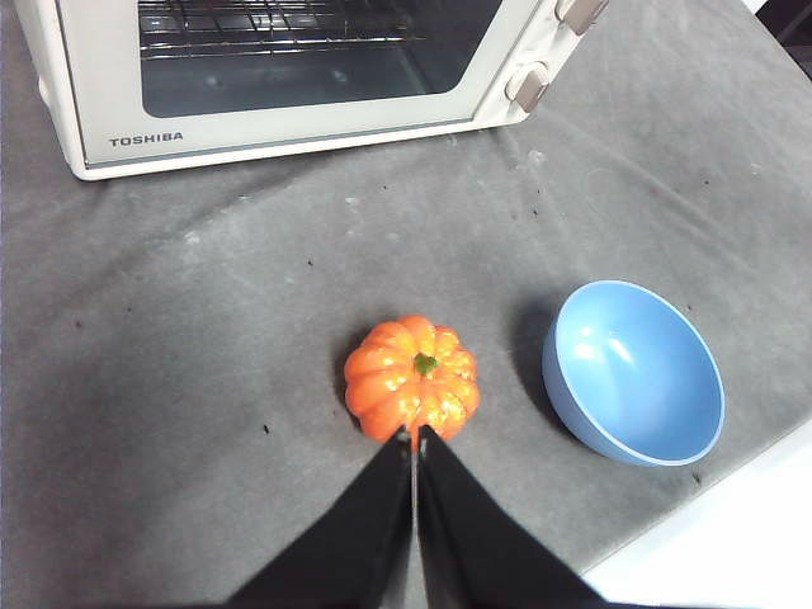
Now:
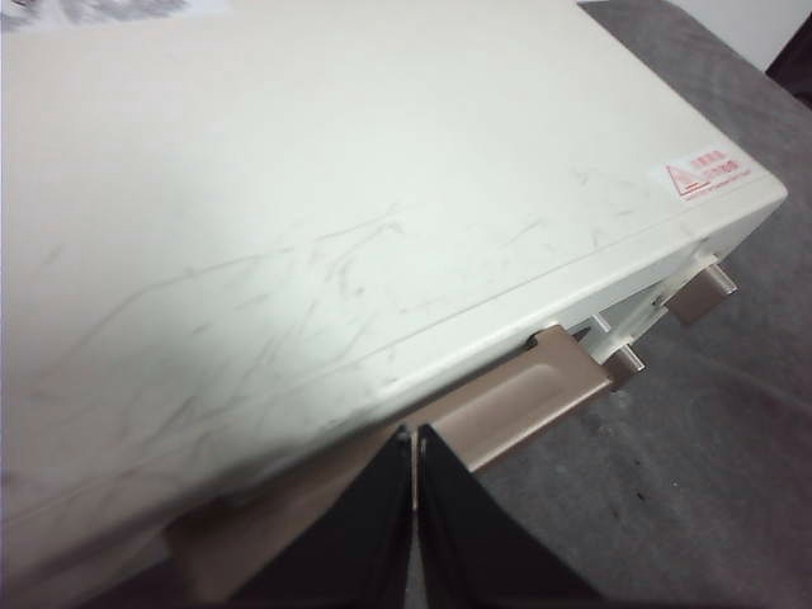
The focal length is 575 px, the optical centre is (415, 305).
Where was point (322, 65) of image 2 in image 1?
out of view
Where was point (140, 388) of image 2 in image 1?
out of view
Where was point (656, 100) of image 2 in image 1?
out of view
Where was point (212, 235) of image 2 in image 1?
out of view
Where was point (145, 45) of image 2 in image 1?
out of view
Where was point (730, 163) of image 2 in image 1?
out of view
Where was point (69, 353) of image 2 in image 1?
out of view
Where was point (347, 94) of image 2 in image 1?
out of view
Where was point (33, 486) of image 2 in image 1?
out of view
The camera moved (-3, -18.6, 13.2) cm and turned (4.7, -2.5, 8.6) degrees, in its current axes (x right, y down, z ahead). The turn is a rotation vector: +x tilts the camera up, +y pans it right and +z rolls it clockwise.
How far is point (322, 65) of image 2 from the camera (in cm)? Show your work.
Match in image 1: out of view, so can't triangulate
Estimated depth ≈ 23.1 cm
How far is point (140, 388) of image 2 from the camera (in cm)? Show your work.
Match in image 1: out of view, so can't triangulate
Estimated depth ≈ 13.8 cm
